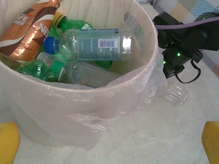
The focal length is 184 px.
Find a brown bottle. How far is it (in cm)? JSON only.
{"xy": [31, 21], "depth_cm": 29.9}
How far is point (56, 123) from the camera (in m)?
0.204
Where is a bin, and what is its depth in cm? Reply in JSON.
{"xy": [74, 105], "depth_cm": 19.2}
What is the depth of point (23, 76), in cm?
18.8
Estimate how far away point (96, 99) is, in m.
0.196
